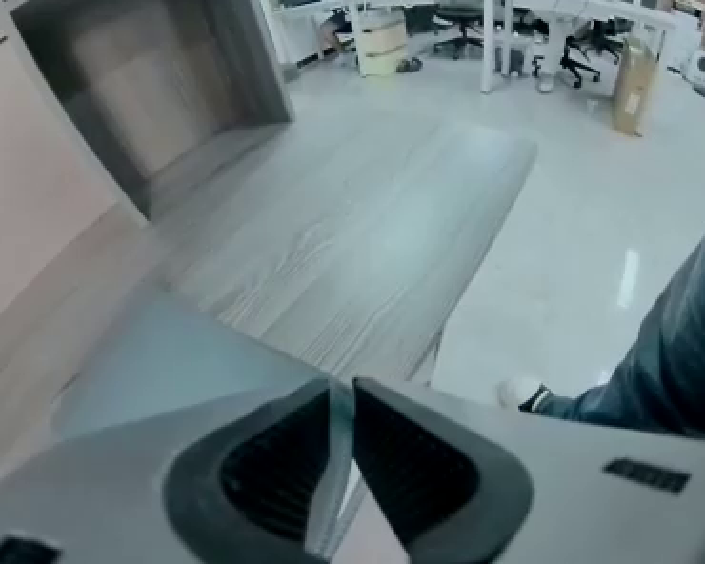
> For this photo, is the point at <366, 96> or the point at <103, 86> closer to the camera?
point at <103, 86>
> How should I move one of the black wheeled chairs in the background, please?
Please hold it by its back or seat and roll it slowly, keeping its wheels clear of the desk legs.
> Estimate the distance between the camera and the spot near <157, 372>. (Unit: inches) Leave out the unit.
7.0
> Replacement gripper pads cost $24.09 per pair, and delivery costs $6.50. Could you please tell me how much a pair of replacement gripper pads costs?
A pair of replacement gripper pads costs $24.09.
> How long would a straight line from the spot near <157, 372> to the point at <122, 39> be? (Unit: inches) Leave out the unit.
16.6
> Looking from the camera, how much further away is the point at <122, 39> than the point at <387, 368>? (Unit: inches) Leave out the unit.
2.6
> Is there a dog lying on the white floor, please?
No, there isn't.
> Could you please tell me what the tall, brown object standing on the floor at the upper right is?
It looks like a cardboard box.
